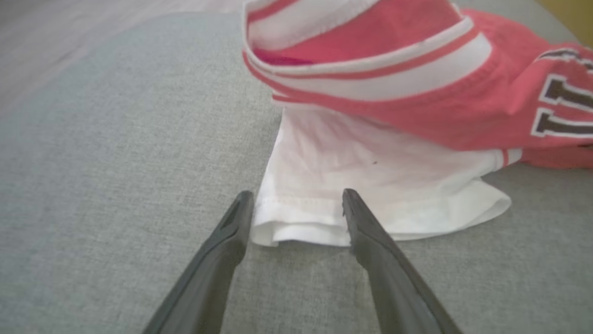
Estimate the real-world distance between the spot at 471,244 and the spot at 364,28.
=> 112 millimeters
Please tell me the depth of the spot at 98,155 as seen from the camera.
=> 135 millimeters
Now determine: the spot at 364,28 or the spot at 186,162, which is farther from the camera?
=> the spot at 186,162
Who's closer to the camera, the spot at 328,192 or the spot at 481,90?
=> the spot at 481,90
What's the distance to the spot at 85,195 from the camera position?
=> 120 millimeters
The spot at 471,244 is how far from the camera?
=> 111 millimeters
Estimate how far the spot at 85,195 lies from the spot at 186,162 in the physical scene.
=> 56 millimeters
